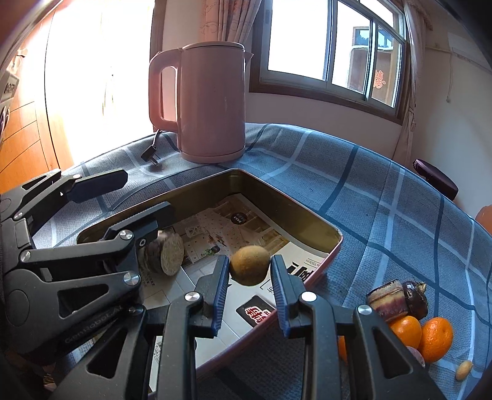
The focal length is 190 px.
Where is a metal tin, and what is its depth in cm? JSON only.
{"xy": [311, 215], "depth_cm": 16.6}
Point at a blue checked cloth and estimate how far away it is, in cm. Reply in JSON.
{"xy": [384, 197], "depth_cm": 25.8}
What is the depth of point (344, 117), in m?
1.211
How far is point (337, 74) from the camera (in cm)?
106.5
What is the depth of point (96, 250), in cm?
6.6
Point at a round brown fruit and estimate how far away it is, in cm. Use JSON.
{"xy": [250, 268], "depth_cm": 10.8}
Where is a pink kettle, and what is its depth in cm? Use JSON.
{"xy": [212, 102], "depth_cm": 28.1}
